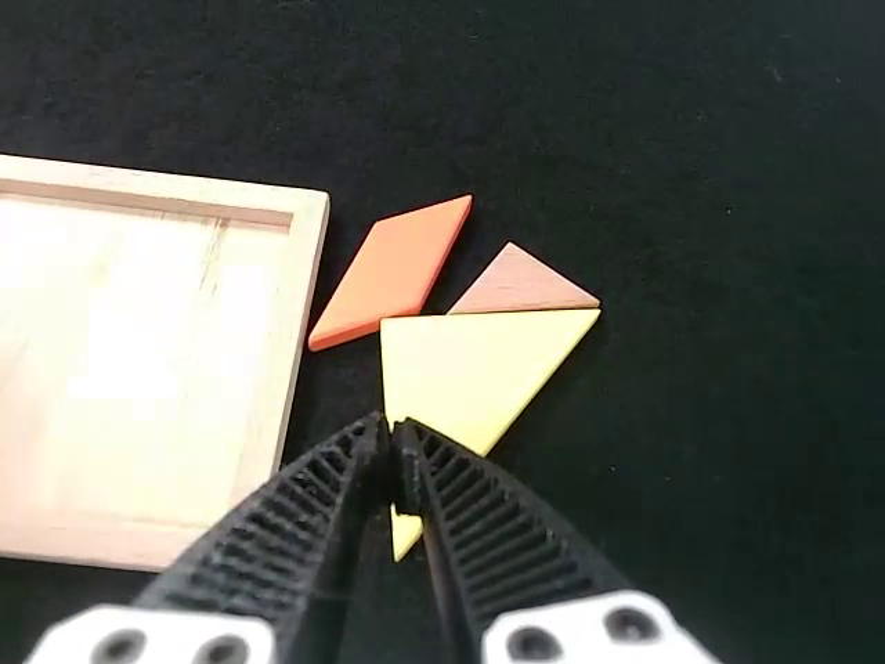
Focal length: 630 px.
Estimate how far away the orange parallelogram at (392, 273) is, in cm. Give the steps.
Physical size ≈ 2.6 cm
Opposite edges: (357, 253), (428, 294)
Size in pixels = √((428 − 357)² + (294 − 253)²) = 82 px
Distance from the camera = focal length × physical size / size in pixels = 630 × 2.6 / 82 = 20.0 cm
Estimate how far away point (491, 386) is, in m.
0.18
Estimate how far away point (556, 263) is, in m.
0.20
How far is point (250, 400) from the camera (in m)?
0.18
